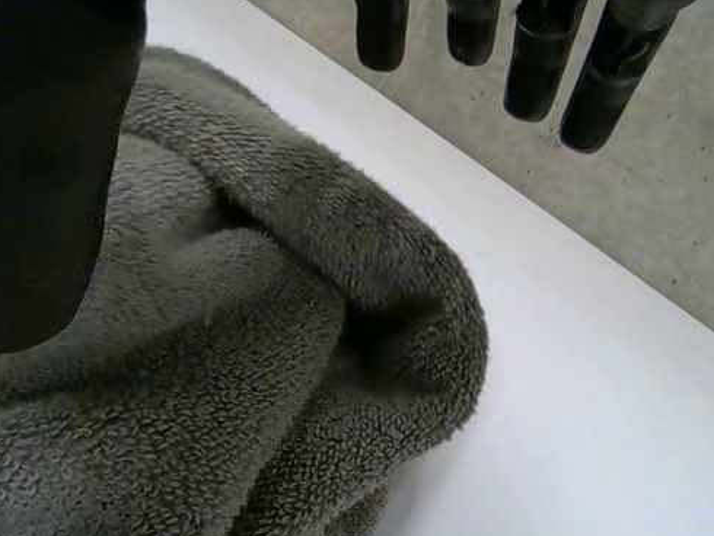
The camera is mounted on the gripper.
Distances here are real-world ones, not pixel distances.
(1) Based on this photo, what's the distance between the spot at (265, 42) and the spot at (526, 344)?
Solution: 45.3cm.
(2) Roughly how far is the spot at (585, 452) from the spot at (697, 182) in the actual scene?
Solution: 33.8cm.
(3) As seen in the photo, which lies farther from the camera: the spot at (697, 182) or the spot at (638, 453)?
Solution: The spot at (697, 182).
